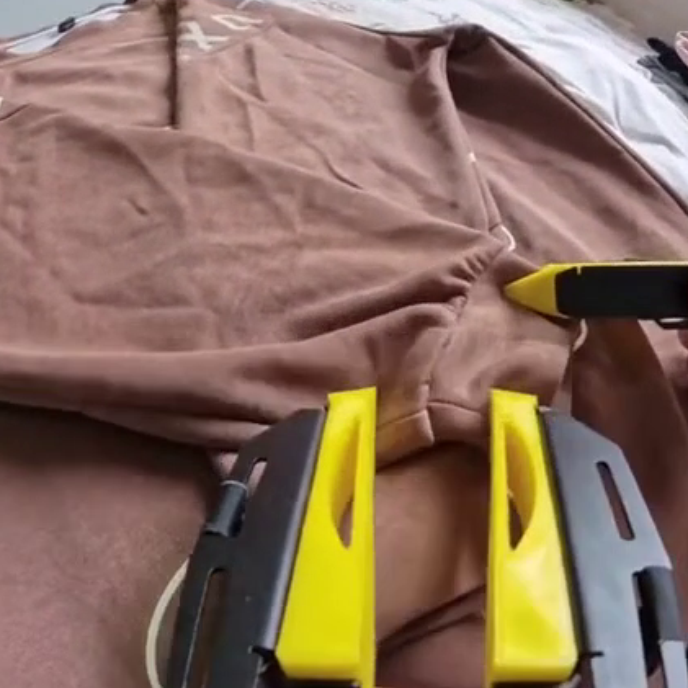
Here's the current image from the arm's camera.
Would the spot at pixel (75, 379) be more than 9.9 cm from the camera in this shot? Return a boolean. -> True
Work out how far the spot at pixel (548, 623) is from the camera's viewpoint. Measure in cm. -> 5.8 cm.
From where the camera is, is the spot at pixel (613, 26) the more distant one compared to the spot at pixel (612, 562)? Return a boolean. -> True
